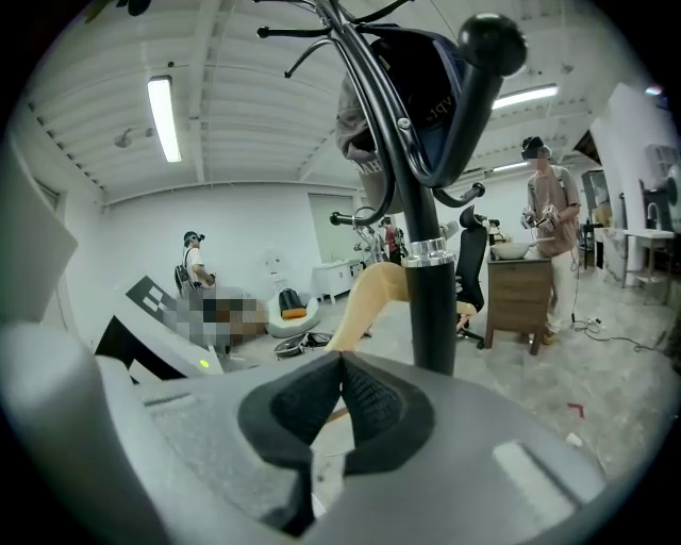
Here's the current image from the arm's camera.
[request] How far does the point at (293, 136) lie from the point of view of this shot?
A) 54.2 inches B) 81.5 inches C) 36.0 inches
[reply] B
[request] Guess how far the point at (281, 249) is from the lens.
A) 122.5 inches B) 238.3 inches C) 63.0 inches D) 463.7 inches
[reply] A
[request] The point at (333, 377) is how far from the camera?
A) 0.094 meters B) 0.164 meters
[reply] A
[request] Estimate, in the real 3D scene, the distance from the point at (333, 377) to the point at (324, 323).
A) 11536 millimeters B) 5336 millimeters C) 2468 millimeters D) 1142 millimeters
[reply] C
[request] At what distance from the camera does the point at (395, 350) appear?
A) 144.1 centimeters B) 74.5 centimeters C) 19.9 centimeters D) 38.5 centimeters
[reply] A
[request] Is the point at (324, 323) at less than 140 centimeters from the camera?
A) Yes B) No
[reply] B
